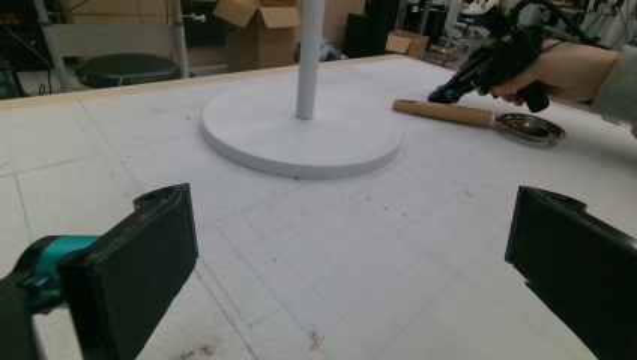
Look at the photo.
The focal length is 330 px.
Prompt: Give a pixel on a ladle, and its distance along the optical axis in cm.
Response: column 481, row 117, 41.1 cm

